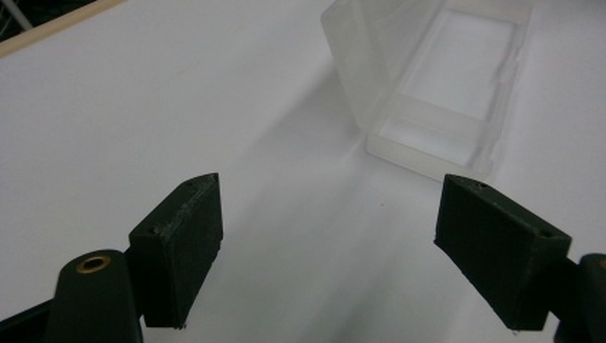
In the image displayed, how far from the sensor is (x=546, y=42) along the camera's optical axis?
273 mm

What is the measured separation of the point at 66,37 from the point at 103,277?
0.349 m

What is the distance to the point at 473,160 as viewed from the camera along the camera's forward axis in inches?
7.90

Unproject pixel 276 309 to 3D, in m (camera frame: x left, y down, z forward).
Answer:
(0.013, 0.068, 0.154)

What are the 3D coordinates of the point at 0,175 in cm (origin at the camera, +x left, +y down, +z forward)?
(20.4, 0.2, 20.8)

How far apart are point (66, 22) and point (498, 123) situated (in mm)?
416

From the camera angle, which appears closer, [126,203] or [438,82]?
[126,203]

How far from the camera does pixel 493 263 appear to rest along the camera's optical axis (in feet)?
0.259

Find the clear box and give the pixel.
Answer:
[436,92]

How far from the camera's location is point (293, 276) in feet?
0.533

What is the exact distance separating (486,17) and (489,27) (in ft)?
0.058

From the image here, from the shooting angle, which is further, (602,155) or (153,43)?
(153,43)

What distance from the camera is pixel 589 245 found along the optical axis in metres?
0.167

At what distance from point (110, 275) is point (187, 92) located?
21.6 centimetres

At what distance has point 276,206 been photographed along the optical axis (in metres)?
0.187

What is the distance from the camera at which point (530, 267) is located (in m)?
0.069

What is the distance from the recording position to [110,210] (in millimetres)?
189

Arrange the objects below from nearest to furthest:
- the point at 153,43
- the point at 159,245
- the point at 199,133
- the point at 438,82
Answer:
the point at 159,245 < the point at 199,133 < the point at 438,82 < the point at 153,43
